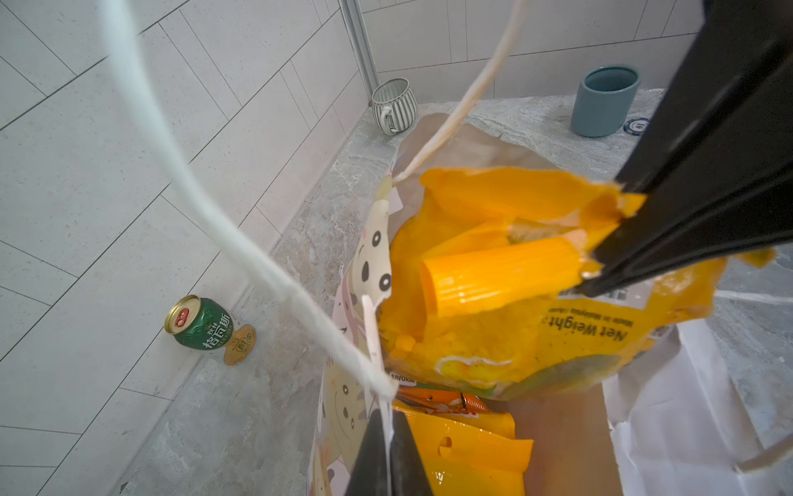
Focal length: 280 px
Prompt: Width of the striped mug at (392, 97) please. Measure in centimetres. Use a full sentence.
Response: The span of the striped mug at (392, 97) from edge to edge is 9.5 centimetres.

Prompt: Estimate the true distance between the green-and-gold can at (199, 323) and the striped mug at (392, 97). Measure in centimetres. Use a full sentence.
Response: In the real scene, the green-and-gold can at (199, 323) and the striped mug at (392, 97) are separated by 58.8 centimetres, point to point.

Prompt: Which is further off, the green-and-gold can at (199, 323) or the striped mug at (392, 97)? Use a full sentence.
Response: Looking at the green-and-gold can at (199, 323) and the striped mug at (392, 97), the one further back is the striped mug.

